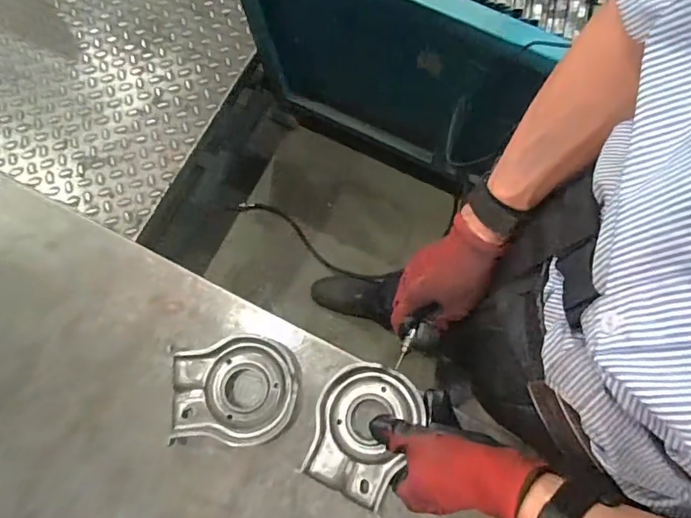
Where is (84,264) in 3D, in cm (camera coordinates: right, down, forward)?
(-28.2, 0.6, 51.3)

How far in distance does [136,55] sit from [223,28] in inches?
8.09

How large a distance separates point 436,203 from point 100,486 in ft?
3.668

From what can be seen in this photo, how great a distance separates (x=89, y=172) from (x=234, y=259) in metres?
0.395

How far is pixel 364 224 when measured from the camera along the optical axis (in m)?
1.343

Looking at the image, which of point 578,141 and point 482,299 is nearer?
point 578,141

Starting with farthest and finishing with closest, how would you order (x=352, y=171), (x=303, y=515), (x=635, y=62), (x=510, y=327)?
1. (x=352, y=171)
2. (x=303, y=515)
3. (x=510, y=327)
4. (x=635, y=62)

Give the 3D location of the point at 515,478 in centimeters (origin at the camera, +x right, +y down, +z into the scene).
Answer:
(12.3, 15.8, 33.3)

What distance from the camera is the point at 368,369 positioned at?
46.3 cm

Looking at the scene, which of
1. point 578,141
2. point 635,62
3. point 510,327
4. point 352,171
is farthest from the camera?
point 352,171

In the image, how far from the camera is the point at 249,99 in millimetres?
1289

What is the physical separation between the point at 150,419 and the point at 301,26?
77.4 centimetres

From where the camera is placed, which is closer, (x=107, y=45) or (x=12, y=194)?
(x=12, y=194)

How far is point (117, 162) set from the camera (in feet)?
3.339

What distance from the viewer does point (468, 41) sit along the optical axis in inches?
28.82

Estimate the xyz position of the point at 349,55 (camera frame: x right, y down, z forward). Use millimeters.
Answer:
(9, -423, 958)

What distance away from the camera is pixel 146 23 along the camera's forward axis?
109.0 cm

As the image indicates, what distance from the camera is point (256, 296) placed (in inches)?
49.33

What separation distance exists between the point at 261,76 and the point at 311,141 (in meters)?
0.220

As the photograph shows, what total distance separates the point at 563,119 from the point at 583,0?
918 millimetres

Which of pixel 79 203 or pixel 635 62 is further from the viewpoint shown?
pixel 79 203

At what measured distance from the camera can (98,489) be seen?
1.568 ft

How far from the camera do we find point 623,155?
0.305 m
